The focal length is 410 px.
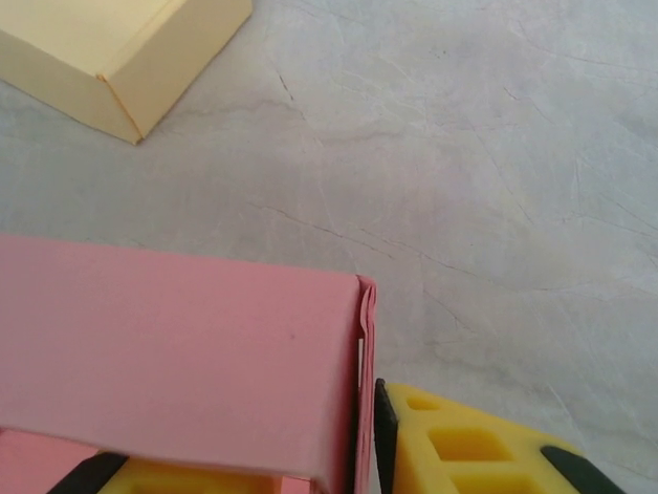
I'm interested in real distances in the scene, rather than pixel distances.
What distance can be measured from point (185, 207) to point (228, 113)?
2.21 inches

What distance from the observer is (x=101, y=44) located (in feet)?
0.577

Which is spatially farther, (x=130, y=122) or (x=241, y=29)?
(x=241, y=29)

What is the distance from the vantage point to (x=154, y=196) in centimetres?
19.7

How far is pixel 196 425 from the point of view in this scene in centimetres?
6.2

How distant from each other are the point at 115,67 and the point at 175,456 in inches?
6.64

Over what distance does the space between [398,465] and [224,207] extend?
15.3 centimetres

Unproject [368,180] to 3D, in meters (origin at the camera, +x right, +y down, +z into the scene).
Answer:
(0.019, -0.032, 0.202)

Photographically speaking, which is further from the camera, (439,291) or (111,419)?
(439,291)

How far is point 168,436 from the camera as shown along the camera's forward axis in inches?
2.38

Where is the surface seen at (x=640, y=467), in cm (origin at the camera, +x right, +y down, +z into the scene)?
(12.2, 8.6, 16.0)

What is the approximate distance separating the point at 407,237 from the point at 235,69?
131 millimetres

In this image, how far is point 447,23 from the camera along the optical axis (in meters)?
0.238

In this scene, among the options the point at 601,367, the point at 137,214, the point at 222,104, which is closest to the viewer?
the point at 601,367

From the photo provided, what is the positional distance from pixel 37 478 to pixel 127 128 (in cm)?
15.1

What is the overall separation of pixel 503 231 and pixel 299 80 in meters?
0.131

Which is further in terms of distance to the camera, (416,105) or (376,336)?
(416,105)

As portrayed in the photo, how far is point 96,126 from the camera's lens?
8.16 inches

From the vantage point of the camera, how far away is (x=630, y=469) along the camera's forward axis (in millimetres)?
160

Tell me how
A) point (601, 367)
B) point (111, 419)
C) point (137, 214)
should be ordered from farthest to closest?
1. point (137, 214)
2. point (601, 367)
3. point (111, 419)

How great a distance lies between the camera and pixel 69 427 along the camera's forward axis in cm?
6.2

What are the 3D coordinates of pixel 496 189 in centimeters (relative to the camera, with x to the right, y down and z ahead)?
(8.2, -2.8, 20.1)

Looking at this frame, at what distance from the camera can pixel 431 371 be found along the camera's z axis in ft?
0.562
